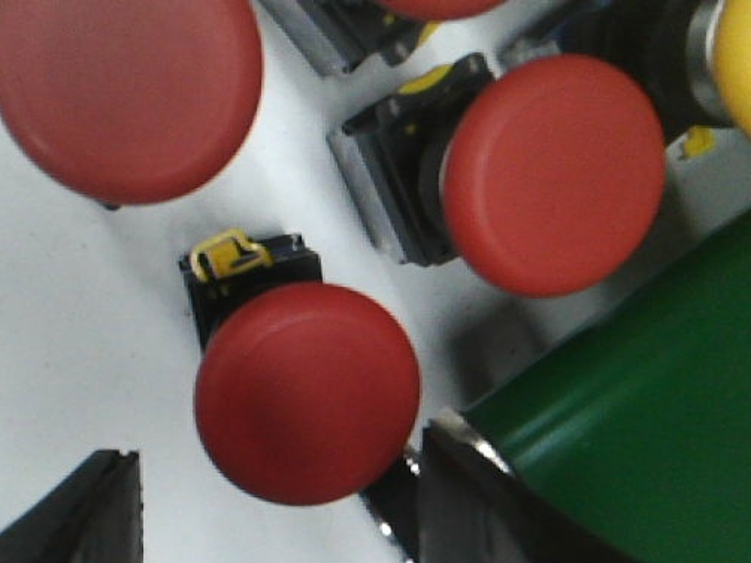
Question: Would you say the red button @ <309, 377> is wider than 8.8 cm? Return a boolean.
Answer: false

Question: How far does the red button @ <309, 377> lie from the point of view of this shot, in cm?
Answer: It's roughly 11.8 cm from the lens.

